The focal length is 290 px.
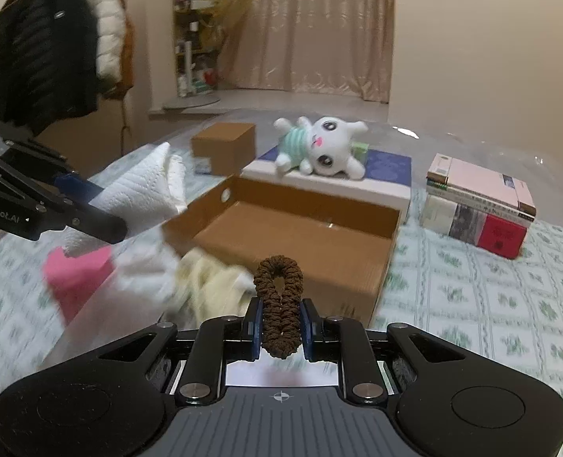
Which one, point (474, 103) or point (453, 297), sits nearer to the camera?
point (453, 297)

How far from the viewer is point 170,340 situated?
0.263 feet

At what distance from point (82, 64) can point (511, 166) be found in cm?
175.9

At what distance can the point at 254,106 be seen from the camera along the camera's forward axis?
1596 mm

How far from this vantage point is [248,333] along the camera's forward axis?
0.09m

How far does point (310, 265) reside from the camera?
0.45m

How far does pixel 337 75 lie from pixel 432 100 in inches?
38.47

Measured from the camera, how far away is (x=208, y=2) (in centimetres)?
141.7

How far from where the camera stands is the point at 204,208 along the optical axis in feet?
1.72

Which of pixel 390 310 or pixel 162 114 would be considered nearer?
pixel 390 310

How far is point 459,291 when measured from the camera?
388 mm

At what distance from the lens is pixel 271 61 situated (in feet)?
6.59

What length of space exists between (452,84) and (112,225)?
4.598 ft

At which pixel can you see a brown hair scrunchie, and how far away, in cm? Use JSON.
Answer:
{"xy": [279, 301], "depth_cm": 12.2}

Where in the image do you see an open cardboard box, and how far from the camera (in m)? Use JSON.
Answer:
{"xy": [301, 235], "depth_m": 0.520}

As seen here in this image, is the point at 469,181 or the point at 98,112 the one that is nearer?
the point at 469,181

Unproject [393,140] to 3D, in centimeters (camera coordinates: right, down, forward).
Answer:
(41.6, -32.8, 100.9)

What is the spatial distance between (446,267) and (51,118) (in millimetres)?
1357

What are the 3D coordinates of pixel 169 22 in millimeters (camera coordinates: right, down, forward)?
(-762, -1419, 1550)
